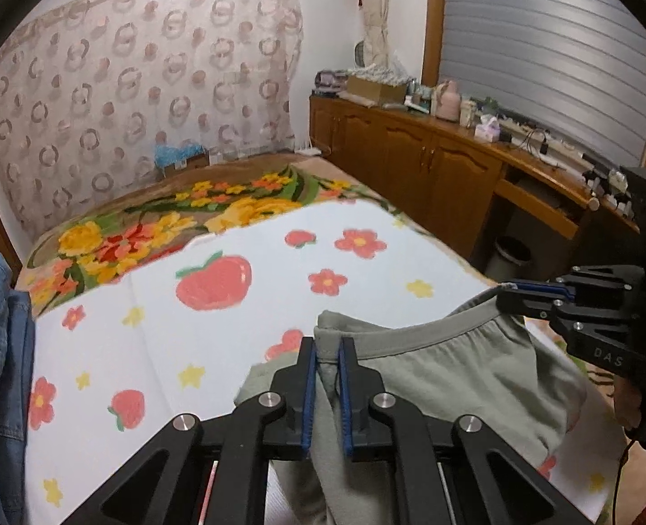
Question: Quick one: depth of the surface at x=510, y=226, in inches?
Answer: ~48.3 inches

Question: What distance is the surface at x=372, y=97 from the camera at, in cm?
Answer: ~138.9 centimeters

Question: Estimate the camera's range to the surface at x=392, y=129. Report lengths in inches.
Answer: ~52.4 inches

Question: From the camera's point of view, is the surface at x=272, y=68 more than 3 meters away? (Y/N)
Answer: N

